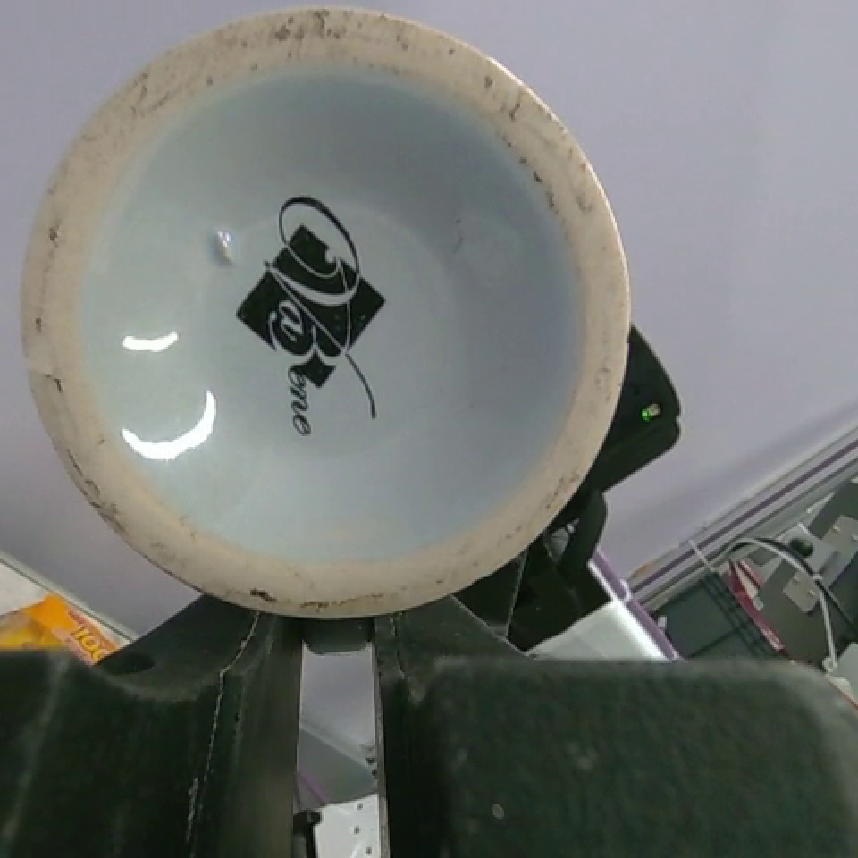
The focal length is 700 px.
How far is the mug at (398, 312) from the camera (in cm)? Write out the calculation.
Physical size ~ 6.8 cm
Edges: (24, 312), (628, 312)
Size in the image = 628 - 24 = 604 px
Depth = focal length * physical size / size in the image = 700 * 6.8 / 604 = 7.9 cm
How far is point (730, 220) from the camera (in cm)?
62.1
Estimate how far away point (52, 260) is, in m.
0.076
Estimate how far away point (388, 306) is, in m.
0.086
